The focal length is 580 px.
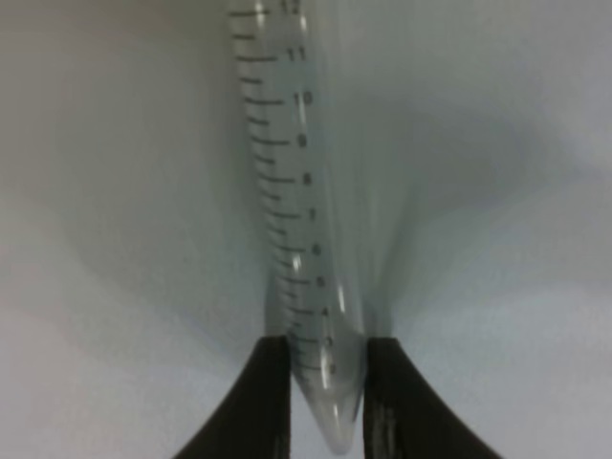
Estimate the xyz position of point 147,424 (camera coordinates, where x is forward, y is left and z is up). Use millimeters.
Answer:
(109, 30, -36)

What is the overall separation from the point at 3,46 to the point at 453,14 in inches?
2.94

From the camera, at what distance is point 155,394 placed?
114mm

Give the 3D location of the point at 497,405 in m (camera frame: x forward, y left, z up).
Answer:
(0.115, -0.037, -0.034)

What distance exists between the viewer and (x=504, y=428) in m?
0.111

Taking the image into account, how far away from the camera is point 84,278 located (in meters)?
0.118

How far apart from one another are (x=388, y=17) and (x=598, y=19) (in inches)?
1.28

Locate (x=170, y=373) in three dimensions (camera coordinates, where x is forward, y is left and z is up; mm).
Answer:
(127, 30, -31)

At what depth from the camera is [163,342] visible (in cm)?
12.4

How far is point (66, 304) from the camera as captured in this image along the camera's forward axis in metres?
0.121

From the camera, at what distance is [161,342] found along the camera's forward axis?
124 mm

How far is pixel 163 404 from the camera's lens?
0.428 feet

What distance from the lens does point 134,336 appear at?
0.407ft

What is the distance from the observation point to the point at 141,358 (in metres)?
0.106
